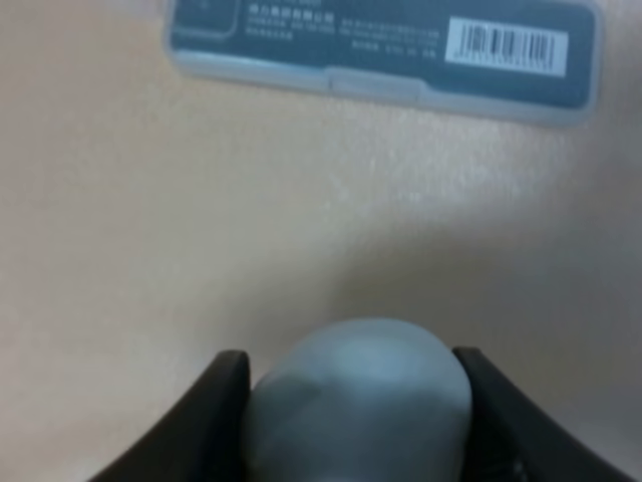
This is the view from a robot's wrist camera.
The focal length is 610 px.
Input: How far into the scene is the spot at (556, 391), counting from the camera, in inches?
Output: 6.4 inches
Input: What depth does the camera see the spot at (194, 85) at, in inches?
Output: 7.4 inches
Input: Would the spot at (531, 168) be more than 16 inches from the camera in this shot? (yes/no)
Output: No
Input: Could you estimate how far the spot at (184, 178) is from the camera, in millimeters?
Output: 180 millimeters
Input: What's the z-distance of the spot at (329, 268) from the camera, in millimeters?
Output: 173 millimeters
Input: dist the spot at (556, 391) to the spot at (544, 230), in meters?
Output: 0.044 meters
